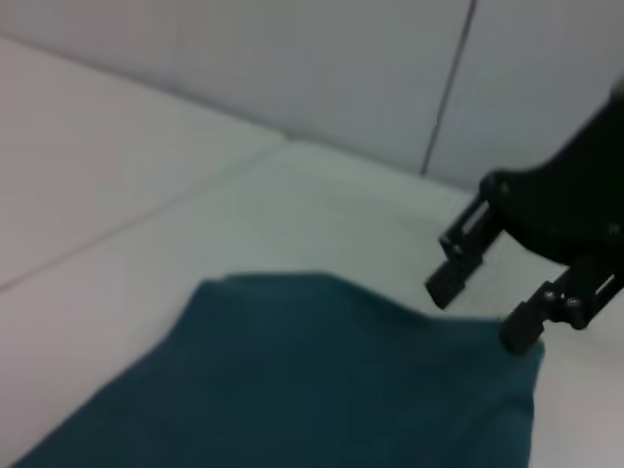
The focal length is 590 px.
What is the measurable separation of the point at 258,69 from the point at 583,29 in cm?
39.4

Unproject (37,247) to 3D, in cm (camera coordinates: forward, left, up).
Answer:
(47.4, 21.2, -0.8)

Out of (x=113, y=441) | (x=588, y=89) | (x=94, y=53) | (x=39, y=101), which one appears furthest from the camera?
(x=94, y=53)

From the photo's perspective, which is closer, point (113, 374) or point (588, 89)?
point (113, 374)

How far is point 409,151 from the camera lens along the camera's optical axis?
2.484 feet

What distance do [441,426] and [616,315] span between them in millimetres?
268

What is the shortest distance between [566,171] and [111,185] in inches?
17.61

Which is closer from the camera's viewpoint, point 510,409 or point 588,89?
point 510,409

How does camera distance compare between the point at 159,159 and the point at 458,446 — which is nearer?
the point at 458,446

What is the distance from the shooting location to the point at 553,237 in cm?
27.3

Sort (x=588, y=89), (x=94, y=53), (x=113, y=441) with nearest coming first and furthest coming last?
(x=113, y=441)
(x=588, y=89)
(x=94, y=53)

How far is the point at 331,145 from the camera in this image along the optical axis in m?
0.80

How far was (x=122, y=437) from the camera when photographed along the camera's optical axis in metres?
0.33

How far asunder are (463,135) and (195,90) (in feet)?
1.26

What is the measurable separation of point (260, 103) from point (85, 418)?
0.57m

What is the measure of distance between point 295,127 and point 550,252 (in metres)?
0.57

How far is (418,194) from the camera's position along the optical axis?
72.9 centimetres

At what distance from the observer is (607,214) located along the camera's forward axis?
0.859ft

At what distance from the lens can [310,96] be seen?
784mm

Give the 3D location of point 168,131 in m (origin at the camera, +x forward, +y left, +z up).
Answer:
(0.763, 0.176, 0.136)

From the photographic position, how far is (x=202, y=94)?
853 millimetres

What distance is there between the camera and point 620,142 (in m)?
0.27

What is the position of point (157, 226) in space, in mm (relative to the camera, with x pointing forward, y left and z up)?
(538, 134, 10)
